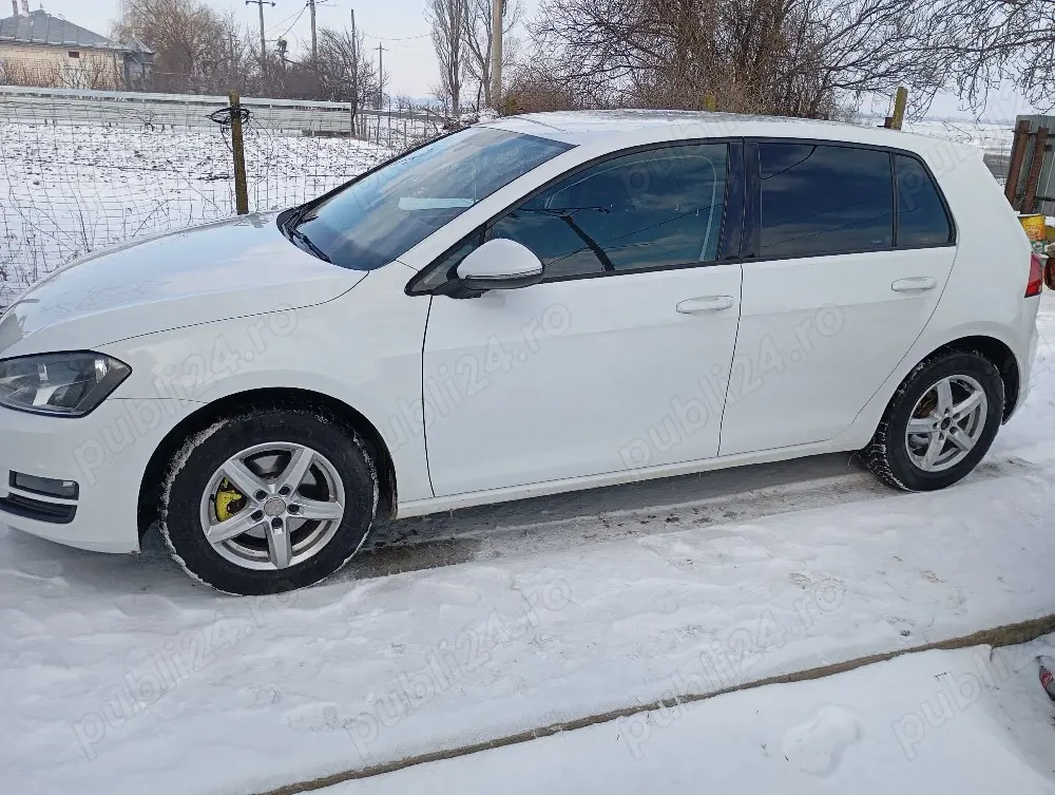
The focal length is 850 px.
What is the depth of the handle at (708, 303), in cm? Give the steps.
Opposite edges: (675, 307), (734, 301)
Real span ≈ 19.6 cm
Apparent span = sqrt((734 - 675)^2 + (307 - 301)^2) = 59 px
Depth = focal length * real span / apparent span = 850 * 19.6 / 59 = 282.4 cm
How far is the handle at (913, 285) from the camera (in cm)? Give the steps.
Opposite edges: (891, 286), (936, 282)
Real span ≈ 16.6 cm
Apparent span = sqrt((936 - 891)^2 + (286 - 282)^2) = 45 px
Depth = focal length * real span / apparent span = 850 * 16.6 / 45 = 313.6 cm
